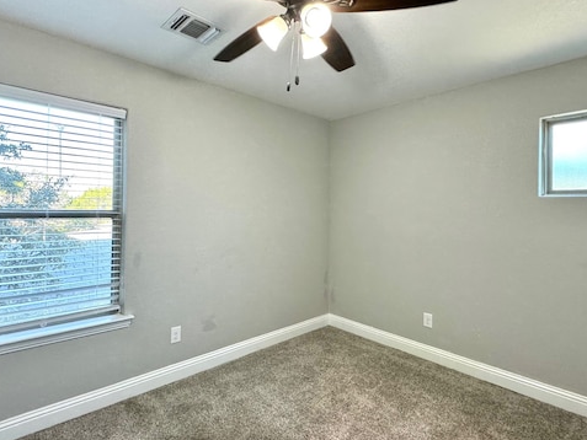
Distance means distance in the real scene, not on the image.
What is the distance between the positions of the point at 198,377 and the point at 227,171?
64.4 inches

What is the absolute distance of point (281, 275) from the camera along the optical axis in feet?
11.0

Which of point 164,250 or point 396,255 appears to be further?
point 396,255

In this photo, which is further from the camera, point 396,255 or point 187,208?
point 396,255

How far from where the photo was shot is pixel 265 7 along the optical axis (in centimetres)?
172

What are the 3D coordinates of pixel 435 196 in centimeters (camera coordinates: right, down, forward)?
(121, -21, 298)

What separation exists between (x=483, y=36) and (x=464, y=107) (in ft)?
2.75

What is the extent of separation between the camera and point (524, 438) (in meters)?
2.08

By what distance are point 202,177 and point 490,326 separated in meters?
2.51

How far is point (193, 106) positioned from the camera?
2.62 m

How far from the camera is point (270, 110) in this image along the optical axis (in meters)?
3.17

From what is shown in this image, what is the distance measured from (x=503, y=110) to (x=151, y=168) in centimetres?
264

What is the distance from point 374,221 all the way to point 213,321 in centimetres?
177

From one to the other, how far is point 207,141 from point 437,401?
8.29ft

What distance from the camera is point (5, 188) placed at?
1.87 metres

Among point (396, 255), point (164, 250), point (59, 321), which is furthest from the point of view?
point (396, 255)

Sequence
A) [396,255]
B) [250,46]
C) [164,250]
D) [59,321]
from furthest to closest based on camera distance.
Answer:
[396,255], [164,250], [59,321], [250,46]

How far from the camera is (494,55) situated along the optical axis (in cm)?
223

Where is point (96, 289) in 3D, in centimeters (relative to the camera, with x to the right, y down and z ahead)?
(-131, 46, 225)

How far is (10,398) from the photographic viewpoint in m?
1.91

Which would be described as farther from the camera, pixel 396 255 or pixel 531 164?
pixel 396 255

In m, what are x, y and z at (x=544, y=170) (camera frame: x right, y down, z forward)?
(1.77, -0.36, 2.46)

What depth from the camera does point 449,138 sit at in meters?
2.87
